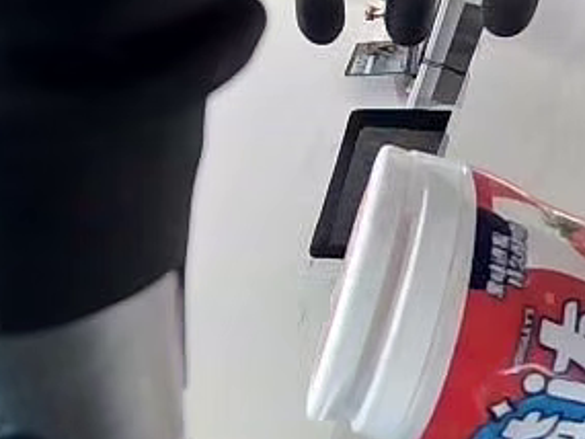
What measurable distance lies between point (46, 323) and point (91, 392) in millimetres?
10

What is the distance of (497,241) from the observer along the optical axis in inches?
5.13

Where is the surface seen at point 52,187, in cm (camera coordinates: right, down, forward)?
(-2.2, -0.3, 5.8)

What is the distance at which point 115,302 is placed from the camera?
0.225ft

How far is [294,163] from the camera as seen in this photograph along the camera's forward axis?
1.090m

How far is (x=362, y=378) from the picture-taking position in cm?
13.1

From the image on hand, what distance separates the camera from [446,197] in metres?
0.133

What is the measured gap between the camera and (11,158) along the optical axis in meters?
0.056

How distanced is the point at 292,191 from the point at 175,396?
96.4 centimetres

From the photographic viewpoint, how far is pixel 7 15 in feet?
0.161

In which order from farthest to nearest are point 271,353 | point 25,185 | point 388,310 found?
point 271,353 → point 388,310 → point 25,185

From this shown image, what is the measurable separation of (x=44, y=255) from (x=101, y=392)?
0.062 feet

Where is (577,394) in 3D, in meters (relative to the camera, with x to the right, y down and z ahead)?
(0.059, 0.036, 0.131)

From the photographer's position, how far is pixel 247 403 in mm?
799

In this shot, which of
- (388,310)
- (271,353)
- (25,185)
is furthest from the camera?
(271,353)

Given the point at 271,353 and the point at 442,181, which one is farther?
the point at 271,353

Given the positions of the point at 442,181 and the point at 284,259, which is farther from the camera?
the point at 284,259

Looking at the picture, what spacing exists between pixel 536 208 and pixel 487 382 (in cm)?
4.3

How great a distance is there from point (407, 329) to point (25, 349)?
0.077 meters

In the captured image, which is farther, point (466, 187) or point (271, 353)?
point (271, 353)

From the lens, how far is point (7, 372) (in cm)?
6.8

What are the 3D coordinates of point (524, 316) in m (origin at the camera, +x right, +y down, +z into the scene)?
(0.047, 0.019, 0.127)
